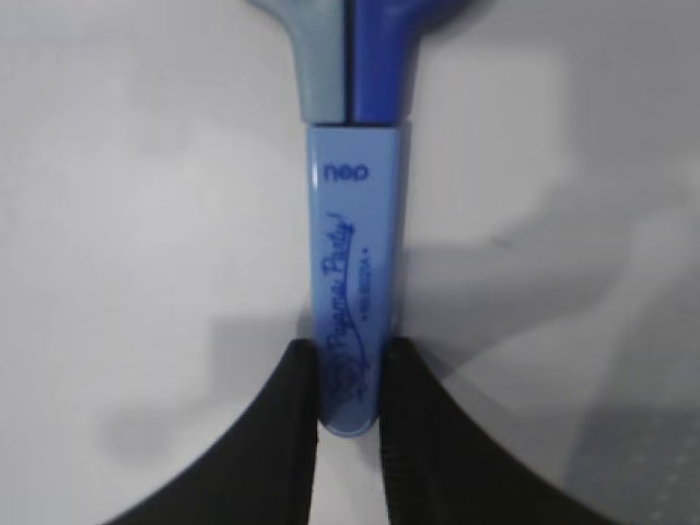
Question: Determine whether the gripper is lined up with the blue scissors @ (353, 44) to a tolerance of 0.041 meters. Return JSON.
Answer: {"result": false}

